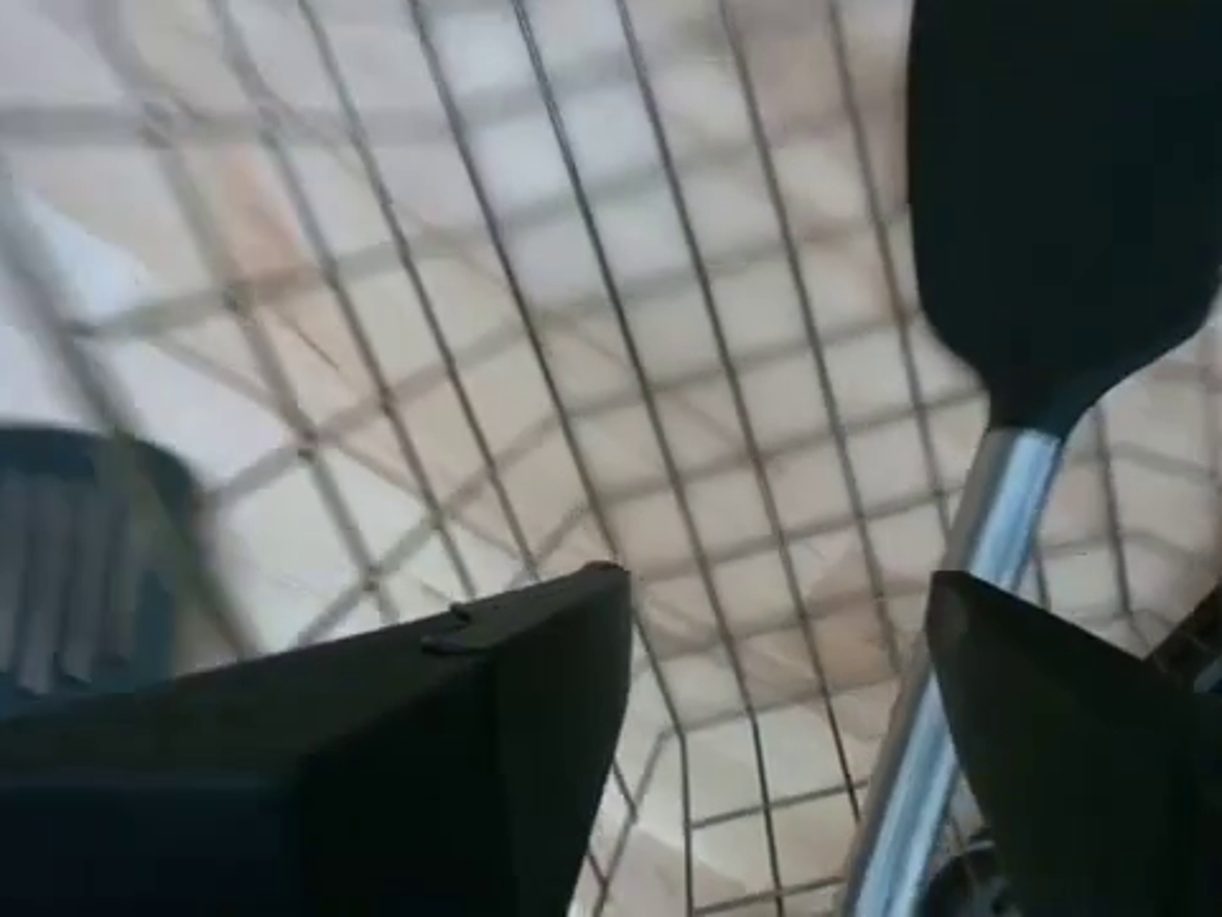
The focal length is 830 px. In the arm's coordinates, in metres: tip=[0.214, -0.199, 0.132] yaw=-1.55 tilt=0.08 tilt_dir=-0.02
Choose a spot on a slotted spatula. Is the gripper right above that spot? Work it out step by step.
Slotted spatula: at (47, 597)
Going straight down, the gripper lands at: (742, 402)
Offset right in the picture ≈ -0.203 m
Offset up in the picture ≈ -0.055 m
Picture right, in the arm's axes = (cos(yaw), sin(yaw)) = (cos(-1.55), sin(-1.55)) = (0.021, -1.000)
Picture up, in the arm's axes = (-sin(yaw), cos(yaw)) = (1.000, 0.021)
Move = offset right × picture right + offset up × picture up = -0.203 × (0.021, -1.000) + (-0.055) × (1.000, 0.021) = (-0.059, 0.202) m
Target = tip + move = (0.214, -0.199) + (-0.059, 0.202) = (0.155, 0.003) m
Length of the move = √((-0.059)² + 0.202²) = 0.210 m
Lined up (within 0.02 m)? 0.210 ≥ 0.02, so no
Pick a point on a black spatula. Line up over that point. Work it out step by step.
Black spatula: at (1080, 92)
Going straight down, the gripper lands at: (742, 402)
Offset right in the picture ≈ 0.063 m
Offset up in the picture ≈ 0.073 m
Picture right, in the arm's axes = (cos(yaw), sin(yaw)) = (cos(-1.55), sin(-1.55)) = (0.021, -1.000)
Picture up, in the arm's axes = (-sin(yaw), cos(yaw)) = (1.000, 0.021)
Move = offset right × picture right + offset up × picture up = 0.063 × (0.021, -1.000) + 0.073 × (1.000, 0.021) = (0.074, -0.061) m
Target = tip + move = (0.214, -0.199) + (0.074, -0.061) = (0.288, -0.260) m
Length of the move = √(0.074² + (-0.061)²) = 0.096 m
Lined up before moving (within 0.02 m)? 0.096 ≥ 0.02, so no
